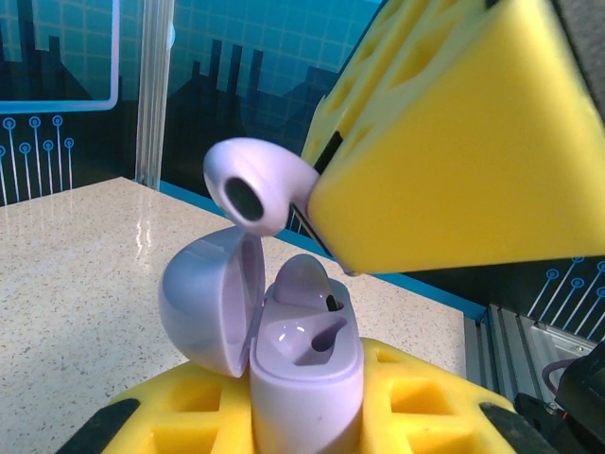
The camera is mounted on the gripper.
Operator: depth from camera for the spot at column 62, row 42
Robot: I'd estimate 56.1 cm.
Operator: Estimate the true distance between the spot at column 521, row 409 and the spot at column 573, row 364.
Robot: Around 13.9 cm.
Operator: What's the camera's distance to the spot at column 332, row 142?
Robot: It's 6.8 cm away.
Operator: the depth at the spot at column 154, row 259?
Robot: It's about 52.5 cm away.
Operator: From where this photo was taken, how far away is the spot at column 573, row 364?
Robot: Maybe 30.7 cm.
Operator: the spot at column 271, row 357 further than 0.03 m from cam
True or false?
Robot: true
